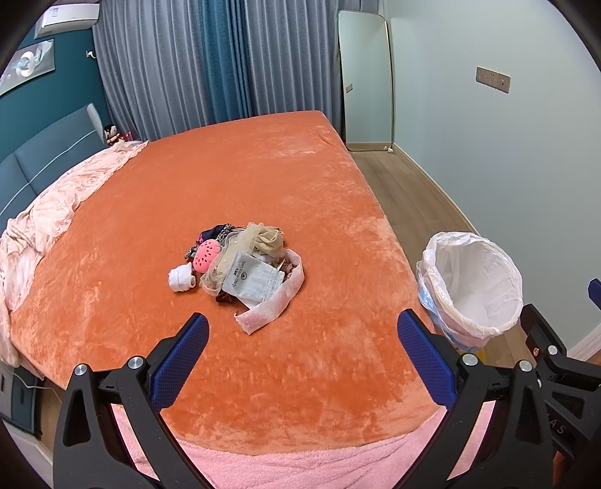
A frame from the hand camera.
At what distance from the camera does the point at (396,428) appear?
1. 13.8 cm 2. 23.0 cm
2
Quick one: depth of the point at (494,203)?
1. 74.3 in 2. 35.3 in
2
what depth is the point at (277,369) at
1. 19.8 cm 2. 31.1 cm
2
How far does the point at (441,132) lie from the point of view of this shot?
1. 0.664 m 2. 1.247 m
2
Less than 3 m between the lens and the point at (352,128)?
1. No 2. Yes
2
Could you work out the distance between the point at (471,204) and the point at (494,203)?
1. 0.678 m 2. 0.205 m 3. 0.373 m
2
